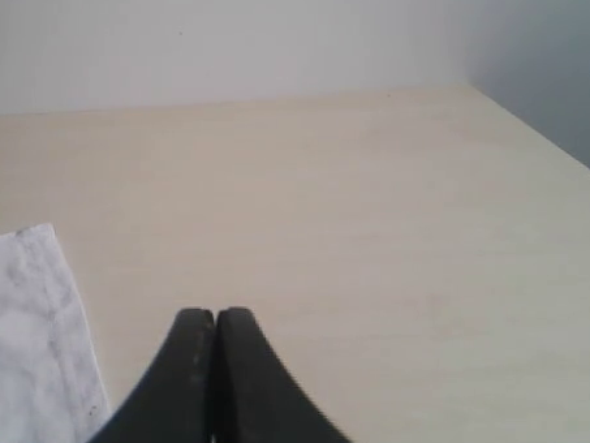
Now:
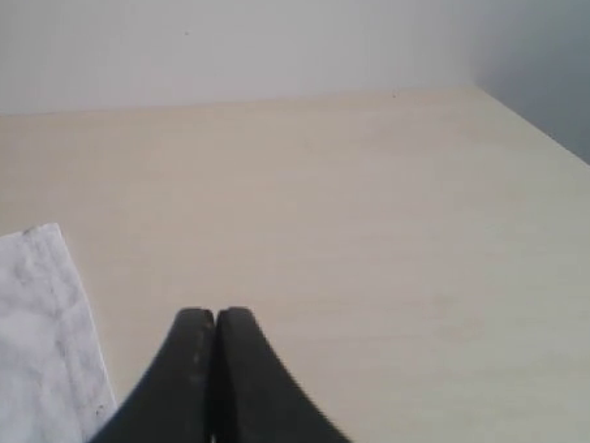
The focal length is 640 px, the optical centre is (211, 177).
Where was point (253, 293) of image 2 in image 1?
[249, 292]
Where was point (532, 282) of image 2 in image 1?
[525, 281]
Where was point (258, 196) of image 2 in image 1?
[252, 195]
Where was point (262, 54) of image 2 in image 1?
[256, 53]
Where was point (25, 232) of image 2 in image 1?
[18, 233]
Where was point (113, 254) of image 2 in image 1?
[107, 255]
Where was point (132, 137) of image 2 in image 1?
[126, 137]
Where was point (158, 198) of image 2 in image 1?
[152, 198]
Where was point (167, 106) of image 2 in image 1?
[162, 106]
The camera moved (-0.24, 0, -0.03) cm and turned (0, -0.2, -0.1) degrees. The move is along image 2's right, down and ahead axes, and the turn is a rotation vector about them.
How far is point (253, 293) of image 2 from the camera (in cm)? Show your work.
Same point in image 1: (249, 292)
Lens distortion: small
Without the rotation = (249, 292) rotated by (0, 0.2, 0.1) degrees = (251, 292)
Parallax in x = 251 − 253 = -2 px, too small to triangulate
Depth ≈ 41.6 cm
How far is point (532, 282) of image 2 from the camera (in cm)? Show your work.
Same point in image 1: (525, 281)
Lens distortion: small
Without the rotation = (525, 281) rotated by (0, 0.2, 0.1) degrees = (528, 282)
Parallax in x = 528 − 532 = -4 px, too small to triangulate
Depth ≈ 43.1 cm
